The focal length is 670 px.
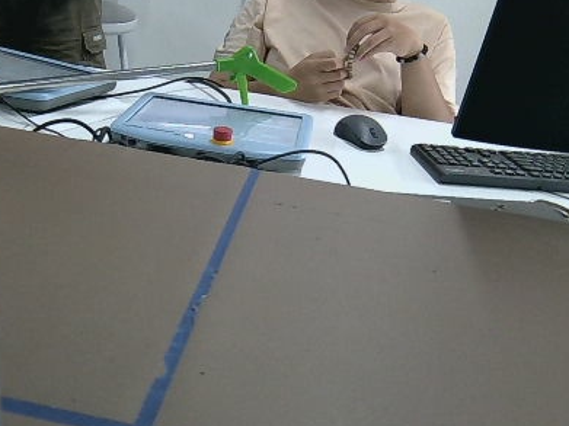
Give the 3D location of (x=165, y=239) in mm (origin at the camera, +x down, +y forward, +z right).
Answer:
(21, 540, -97)

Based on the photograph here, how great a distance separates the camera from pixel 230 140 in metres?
0.974

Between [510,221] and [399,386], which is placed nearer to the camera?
[399,386]

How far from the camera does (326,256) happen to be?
1.830 ft

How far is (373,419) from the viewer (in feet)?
1.260

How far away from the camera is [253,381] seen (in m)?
0.397

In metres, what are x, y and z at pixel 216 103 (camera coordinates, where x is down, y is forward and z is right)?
(-0.188, 1.155, -0.118)

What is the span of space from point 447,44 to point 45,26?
1.000m

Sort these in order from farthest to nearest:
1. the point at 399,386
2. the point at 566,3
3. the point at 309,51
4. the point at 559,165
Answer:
the point at 309,51 → the point at 559,165 → the point at 566,3 → the point at 399,386

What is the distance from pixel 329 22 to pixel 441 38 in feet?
0.810

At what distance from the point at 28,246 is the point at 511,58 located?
1.765ft

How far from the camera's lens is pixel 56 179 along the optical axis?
613 millimetres

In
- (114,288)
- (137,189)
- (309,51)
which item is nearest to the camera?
(114,288)

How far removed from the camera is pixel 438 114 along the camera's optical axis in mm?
1456

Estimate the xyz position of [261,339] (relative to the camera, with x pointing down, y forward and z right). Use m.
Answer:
(0.082, 0.437, -0.015)

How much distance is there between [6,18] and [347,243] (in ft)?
4.748

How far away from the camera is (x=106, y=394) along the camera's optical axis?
36.6cm

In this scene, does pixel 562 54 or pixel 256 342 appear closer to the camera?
pixel 256 342

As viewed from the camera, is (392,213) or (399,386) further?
(392,213)

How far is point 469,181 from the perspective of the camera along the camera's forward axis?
3.454ft

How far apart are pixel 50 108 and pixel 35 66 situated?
20.1 centimetres

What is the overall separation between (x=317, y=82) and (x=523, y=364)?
95.5 cm

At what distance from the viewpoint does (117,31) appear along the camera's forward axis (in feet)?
7.044
